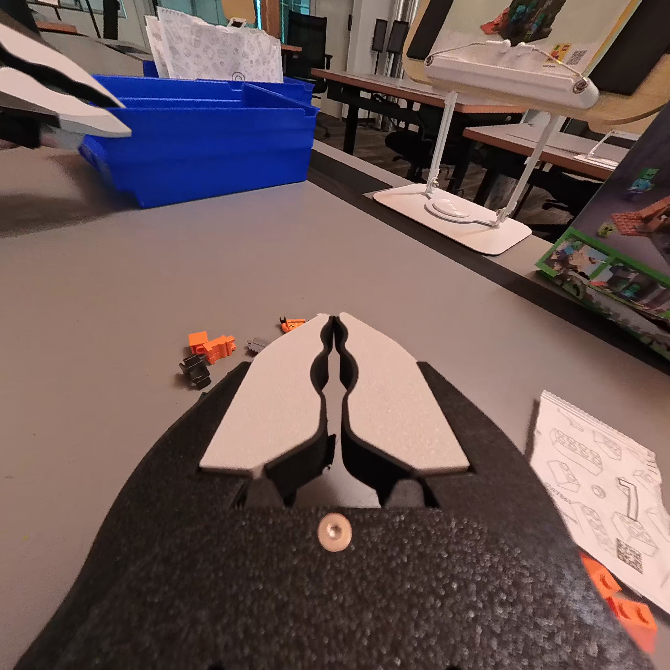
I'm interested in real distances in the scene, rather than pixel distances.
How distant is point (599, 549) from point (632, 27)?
0.43 metres

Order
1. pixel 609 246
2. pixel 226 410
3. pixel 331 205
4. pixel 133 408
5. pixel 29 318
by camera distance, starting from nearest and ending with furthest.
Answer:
pixel 226 410 → pixel 133 408 → pixel 29 318 → pixel 609 246 → pixel 331 205

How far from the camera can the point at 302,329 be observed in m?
0.11

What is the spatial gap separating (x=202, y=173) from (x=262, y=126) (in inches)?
4.07

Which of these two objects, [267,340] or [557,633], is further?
[267,340]

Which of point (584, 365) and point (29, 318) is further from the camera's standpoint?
point (584, 365)

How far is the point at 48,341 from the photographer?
19.9 centimetres

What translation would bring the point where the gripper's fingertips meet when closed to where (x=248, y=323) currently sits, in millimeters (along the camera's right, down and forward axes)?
(-72, -1, 91)

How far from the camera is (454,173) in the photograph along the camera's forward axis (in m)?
1.79

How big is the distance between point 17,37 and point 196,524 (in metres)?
0.41

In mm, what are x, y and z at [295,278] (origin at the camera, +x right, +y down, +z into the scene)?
(-41, -58, 288)

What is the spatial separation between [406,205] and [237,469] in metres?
0.48

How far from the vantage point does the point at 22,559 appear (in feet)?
0.40

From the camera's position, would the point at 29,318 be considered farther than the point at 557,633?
Yes

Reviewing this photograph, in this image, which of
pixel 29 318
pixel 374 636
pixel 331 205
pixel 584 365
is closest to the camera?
pixel 374 636

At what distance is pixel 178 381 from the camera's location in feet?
0.62

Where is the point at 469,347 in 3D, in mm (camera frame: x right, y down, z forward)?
(118, 11, 248)

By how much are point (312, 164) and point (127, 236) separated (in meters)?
0.39

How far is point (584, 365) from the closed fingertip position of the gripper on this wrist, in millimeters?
248

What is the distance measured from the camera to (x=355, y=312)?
0.860 feet

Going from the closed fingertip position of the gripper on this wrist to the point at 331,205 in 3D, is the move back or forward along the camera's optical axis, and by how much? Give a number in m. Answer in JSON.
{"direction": "forward", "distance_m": 0.286}

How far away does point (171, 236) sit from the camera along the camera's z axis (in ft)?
1.03

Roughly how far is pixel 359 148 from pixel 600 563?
428.0cm

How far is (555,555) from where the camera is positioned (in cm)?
5.0

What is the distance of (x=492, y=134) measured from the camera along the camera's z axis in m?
1.34

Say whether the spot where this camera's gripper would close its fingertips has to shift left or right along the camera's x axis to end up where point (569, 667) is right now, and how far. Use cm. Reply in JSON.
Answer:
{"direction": "right", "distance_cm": 3.1}

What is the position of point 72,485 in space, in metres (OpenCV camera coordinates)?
(-0.132, 0.076, 0.142)
